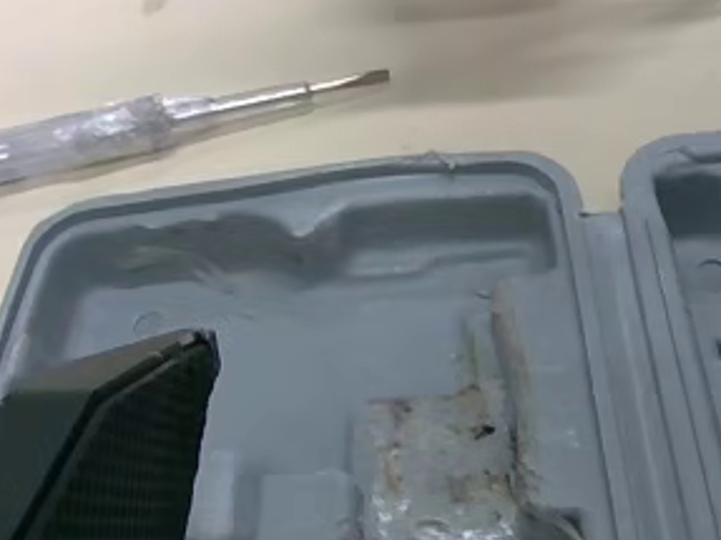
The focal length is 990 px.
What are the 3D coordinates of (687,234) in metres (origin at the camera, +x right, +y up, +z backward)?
(0.069, 0.007, -0.204)

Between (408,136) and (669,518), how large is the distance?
135mm

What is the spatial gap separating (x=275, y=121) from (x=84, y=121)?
4.9 cm

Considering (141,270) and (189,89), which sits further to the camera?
(189,89)

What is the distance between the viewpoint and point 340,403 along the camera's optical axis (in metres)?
0.197

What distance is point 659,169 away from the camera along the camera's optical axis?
19.8 cm

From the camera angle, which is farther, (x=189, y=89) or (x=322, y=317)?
(x=189, y=89)

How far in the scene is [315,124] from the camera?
0.878 feet

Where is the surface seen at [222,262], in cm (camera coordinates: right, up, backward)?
(-3.1, 0.2, -22.3)

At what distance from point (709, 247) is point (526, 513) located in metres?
0.079

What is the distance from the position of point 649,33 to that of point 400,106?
7.4cm

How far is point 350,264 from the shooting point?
8.54 inches

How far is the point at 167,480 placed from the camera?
0.091m

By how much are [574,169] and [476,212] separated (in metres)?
0.041

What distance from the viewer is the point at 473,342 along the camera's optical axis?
0.195m

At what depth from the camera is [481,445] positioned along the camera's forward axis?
0.179 m

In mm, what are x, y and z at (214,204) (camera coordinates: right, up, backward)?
(-32, 14, -220)

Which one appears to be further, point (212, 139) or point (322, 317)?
point (212, 139)

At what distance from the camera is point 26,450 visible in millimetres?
71

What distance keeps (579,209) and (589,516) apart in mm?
66

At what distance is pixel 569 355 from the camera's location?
174mm
